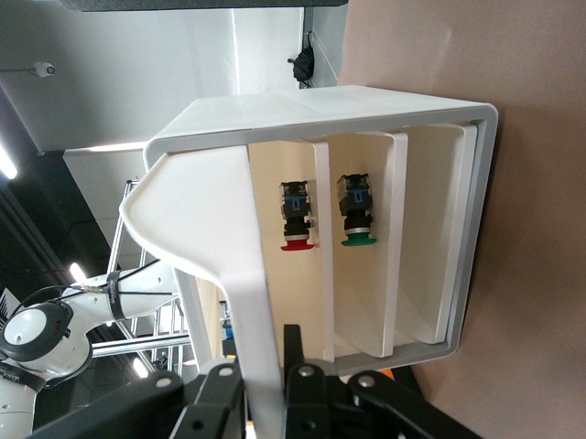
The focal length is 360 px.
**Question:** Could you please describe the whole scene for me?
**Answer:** The view is turned on its side and shows a white bin divided into cream-coloured compartments, with small dark parts that have red and green ends inside. Black gripper fingers reach in from the edge of the picture, and a white robot arm is visible nearby. A plain brownish surface fills one side, while bright lights and a metal frame can be seen in the background.

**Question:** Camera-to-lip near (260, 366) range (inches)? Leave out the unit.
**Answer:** 4.5

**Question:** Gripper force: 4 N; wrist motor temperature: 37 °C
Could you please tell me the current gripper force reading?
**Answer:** The gripper force reading is 4 N.

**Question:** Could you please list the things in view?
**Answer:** I can see a white divided bin, small dark parts with red and green ends, a black gripper, a white robot arm, a metal frame and some lights.

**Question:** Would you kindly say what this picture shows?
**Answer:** It shows a robot's black gripper at a white compartmented bin holding small dark parts with coloured ends.

